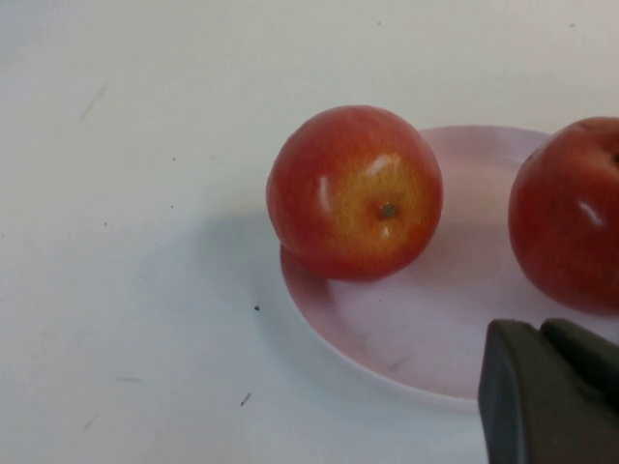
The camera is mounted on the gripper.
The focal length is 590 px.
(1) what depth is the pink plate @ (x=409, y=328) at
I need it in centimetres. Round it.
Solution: 27
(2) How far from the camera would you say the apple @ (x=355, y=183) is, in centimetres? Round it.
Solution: 22
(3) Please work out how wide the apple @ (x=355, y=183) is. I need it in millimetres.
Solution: 73
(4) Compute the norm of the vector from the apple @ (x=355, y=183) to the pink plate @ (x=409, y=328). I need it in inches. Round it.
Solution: 3
